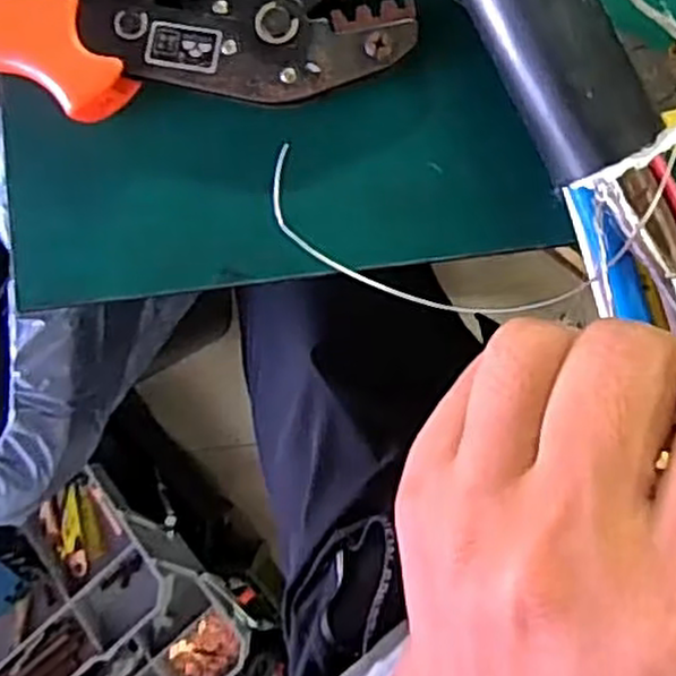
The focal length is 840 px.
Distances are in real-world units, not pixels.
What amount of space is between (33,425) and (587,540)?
49.8 cm

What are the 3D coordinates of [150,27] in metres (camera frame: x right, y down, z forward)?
(-0.052, -0.088, 0.230)

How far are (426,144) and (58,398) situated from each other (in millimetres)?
415

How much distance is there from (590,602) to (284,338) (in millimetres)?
407

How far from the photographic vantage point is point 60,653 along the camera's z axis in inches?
39.13

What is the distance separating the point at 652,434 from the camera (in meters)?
0.157

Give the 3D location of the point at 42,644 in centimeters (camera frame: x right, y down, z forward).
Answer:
(-29.5, 29.9, 99.6)

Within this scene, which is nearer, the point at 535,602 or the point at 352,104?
the point at 535,602

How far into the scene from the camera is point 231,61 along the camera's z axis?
22.7 cm

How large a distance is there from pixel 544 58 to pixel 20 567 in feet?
3.030

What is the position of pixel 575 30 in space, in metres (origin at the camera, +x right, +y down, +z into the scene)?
(0.056, -0.073, 0.184)

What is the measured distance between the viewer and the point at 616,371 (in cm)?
15.7

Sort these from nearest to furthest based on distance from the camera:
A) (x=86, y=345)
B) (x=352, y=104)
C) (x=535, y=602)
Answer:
(x=535, y=602) → (x=352, y=104) → (x=86, y=345)

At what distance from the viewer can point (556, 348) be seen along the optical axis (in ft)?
0.552

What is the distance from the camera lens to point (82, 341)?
0.595 meters

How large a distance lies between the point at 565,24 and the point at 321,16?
7.4cm

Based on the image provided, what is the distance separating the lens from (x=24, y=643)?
99.7 centimetres

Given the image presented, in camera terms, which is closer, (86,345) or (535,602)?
(535,602)

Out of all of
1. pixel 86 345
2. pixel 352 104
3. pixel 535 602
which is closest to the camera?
pixel 535 602

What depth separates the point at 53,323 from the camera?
22.98 inches

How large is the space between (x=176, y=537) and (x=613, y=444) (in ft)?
2.942

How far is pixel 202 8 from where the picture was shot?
0.750 feet
